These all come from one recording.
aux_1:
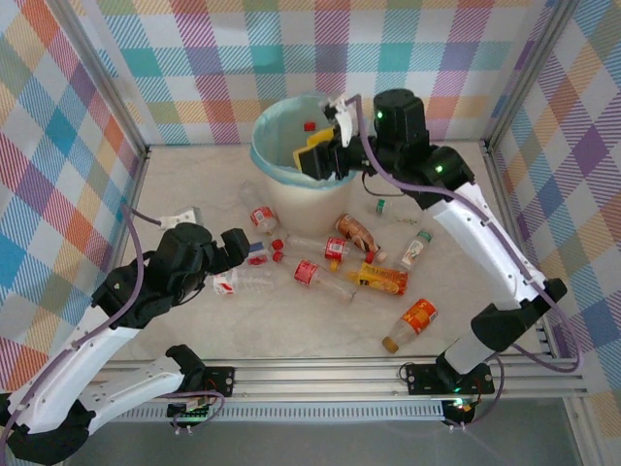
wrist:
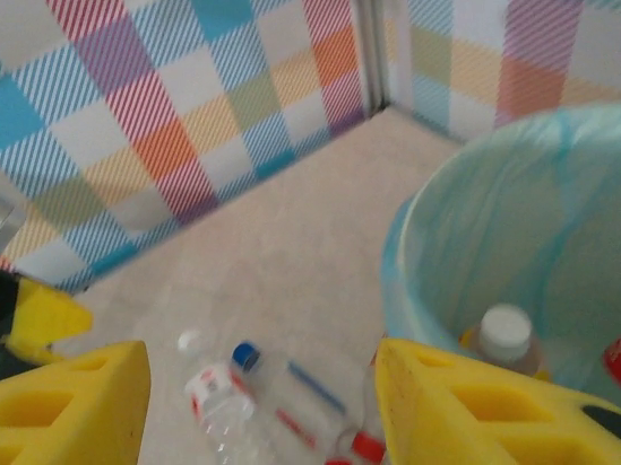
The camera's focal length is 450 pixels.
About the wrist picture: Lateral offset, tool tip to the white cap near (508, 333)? 168 mm right
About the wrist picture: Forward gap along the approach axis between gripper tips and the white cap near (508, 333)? 157 mm
